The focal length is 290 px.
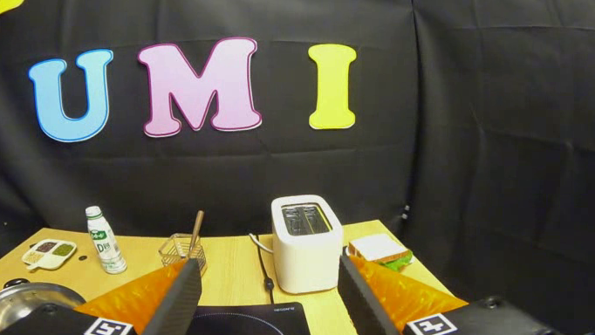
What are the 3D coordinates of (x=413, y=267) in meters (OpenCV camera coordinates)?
(0.269, 0.265, 0.569)

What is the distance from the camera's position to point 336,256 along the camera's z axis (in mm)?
507

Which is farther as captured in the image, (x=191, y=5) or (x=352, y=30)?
(x=352, y=30)

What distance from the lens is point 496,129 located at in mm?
710

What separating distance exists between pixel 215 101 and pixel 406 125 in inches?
26.87

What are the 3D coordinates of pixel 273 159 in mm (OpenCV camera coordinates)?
(-75, -29, 883)

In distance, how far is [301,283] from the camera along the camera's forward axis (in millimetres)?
511

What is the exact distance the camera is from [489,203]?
2.476 feet

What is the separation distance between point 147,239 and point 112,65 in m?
0.62

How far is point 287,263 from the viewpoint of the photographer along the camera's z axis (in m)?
0.50

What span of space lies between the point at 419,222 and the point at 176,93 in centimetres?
102.5

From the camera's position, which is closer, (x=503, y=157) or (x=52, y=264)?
(x=52, y=264)

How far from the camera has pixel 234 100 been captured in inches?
31.61

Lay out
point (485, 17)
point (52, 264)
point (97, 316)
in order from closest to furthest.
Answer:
1. point (97, 316)
2. point (52, 264)
3. point (485, 17)

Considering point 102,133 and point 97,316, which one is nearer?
point 97,316

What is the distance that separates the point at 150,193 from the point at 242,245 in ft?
1.18

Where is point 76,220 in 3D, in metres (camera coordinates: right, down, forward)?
(-0.769, 0.243, 0.749)

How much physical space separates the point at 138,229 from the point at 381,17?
1.21m

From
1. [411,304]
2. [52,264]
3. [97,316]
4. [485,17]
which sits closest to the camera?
[97,316]

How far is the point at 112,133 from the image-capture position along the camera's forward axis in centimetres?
72.5

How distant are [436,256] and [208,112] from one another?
1.02 m

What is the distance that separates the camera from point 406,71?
0.93 m

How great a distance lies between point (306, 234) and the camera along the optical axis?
0.53 metres
